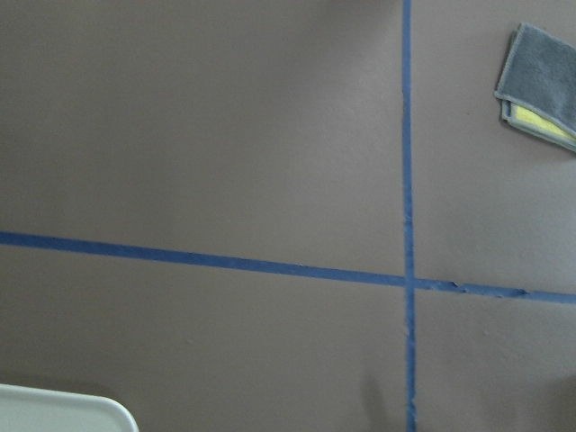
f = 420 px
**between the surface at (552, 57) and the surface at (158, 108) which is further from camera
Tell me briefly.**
I'd go with the surface at (552, 57).

